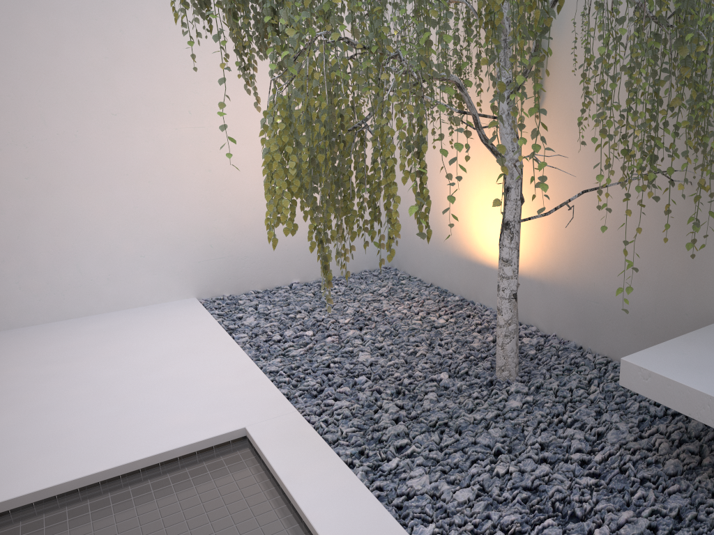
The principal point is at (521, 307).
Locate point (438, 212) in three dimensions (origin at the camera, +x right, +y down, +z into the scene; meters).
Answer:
(-0.61, -0.67, 4.16)

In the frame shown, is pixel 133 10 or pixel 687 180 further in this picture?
pixel 133 10

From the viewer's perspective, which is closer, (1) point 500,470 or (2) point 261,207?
(1) point 500,470

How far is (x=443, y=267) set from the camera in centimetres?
426

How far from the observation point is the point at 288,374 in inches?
115

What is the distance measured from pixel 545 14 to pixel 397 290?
2.96 meters

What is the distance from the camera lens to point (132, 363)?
9.84 feet

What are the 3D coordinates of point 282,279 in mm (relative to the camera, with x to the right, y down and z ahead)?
(-1810, -207, 4412)

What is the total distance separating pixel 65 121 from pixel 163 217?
725 millimetres

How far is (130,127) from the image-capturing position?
3601 millimetres

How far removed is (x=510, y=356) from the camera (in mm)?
2789

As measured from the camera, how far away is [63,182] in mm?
3469

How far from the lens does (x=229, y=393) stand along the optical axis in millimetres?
2665

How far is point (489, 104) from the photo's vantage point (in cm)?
347

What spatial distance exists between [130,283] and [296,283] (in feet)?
3.47

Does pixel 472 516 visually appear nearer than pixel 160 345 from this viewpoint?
Yes

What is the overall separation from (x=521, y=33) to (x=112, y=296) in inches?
138

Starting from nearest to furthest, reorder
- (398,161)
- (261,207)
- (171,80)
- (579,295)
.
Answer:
(579,295) → (171,80) → (261,207) → (398,161)

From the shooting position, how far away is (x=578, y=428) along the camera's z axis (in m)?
2.42

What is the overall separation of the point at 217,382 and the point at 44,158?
1916 mm

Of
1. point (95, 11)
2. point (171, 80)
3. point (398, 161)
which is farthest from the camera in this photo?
point (398, 161)

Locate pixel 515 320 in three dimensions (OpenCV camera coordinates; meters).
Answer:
(-0.03, 0.06, 2.74)

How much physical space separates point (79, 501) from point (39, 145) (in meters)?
2.45
